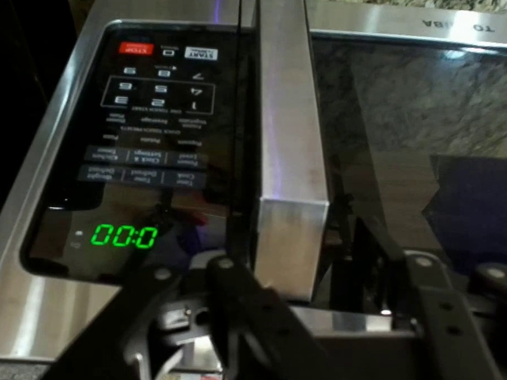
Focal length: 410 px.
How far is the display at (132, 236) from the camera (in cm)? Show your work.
Physical size ≈ 2.6 cm
Endpoints: (93, 234), (155, 238)
Size in the image = √((155 - 93)² + (238 - 234)²) = 62 px
Depth = focal length · physical size / size in the image = 410 · 2.6 / 62 = 17.2 cm
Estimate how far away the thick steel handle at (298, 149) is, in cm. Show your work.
Physical size ≈ 2.3 cm
Endpoints: (260, 149), (322, 150)
Size in the image = √((322 - 260)² + (150 - 149)²) = 62 px
Depth = focal length · physical size / size in the image = 410 · 2.3 / 62 = 15.2 cm
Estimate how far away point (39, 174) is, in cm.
18.5
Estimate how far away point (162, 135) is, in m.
0.209
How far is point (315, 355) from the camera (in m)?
0.078
